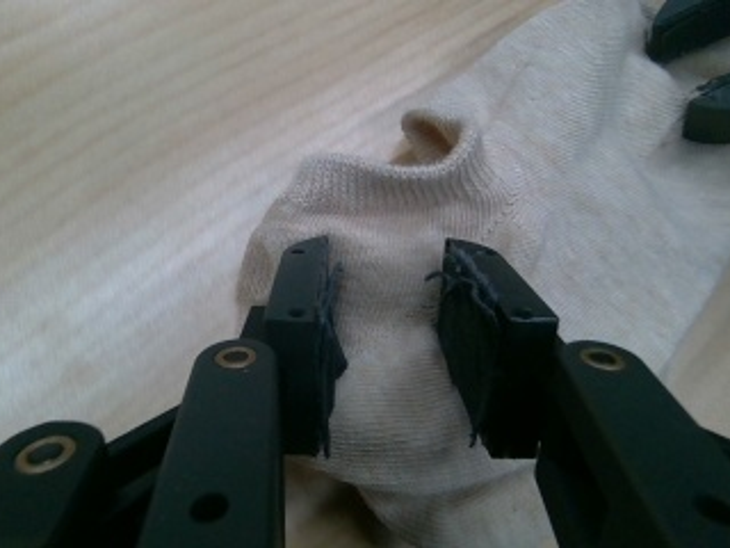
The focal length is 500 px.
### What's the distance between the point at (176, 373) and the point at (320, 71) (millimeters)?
Somewhere around 86 mm.

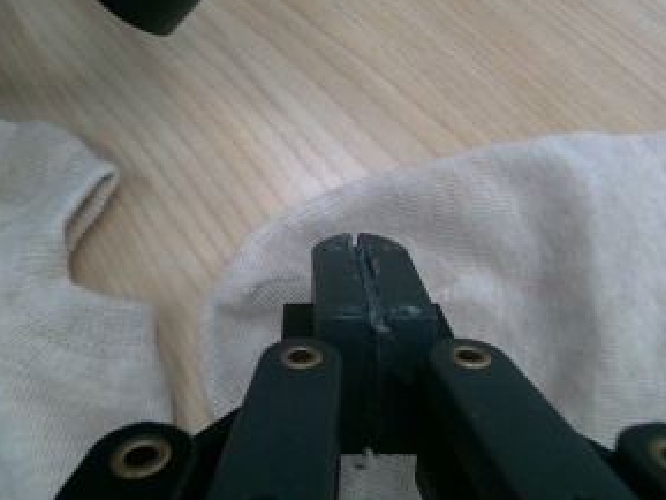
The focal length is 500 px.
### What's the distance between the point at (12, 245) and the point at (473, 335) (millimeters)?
Somewhere around 116 mm.

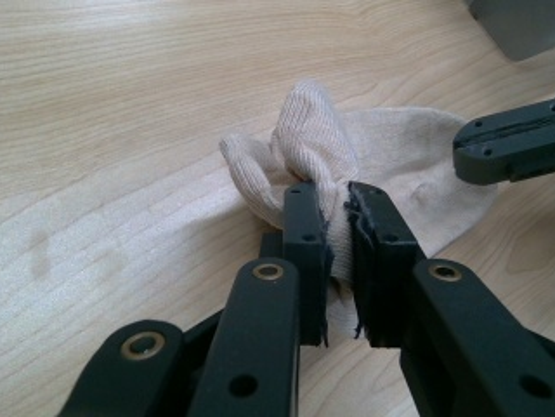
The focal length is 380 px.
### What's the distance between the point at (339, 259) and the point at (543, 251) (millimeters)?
Somewhere around 192 mm.

